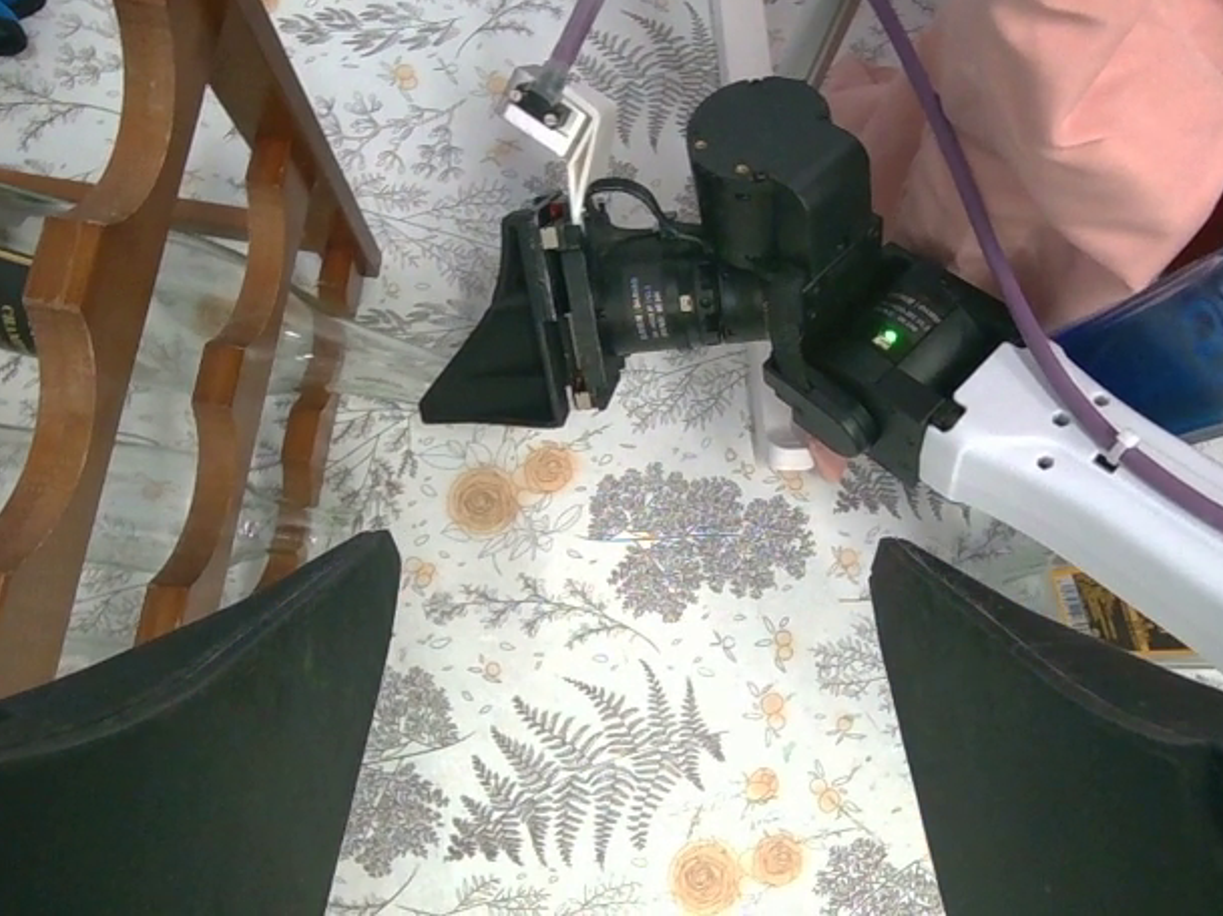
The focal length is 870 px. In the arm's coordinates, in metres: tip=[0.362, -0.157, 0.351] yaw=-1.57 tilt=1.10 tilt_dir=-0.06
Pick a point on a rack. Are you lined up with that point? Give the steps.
Rack: at (187, 7)
Where the gripper would land if it went straight down: (572, 611)
Error right in the image ≈ -0.125 m
Error up in the image ≈ 0.165 m
Image right, in the arm's axes = (cos(yaw), sin(yaw)) = (cos(-1.57), sin(-1.57)) = (0.001, -1.000)
Image up, in the arm's axes = (-sin(yaw), cos(yaw)) = (1.000, 0.001)
Move = error right × image right + error up × image up = -0.125 × (0.001, -1.000) + 0.165 × (1.000, 0.001) = (0.165, 0.125) m
Target = tip + move = (0.362, -0.157) + (0.165, 0.125) = (0.527, -0.032) m
Distance to move = √(0.165² + 0.125²) = 0.207 m
Lined up (within 0.02 m)? 0.207 ≥ 0.02, so no
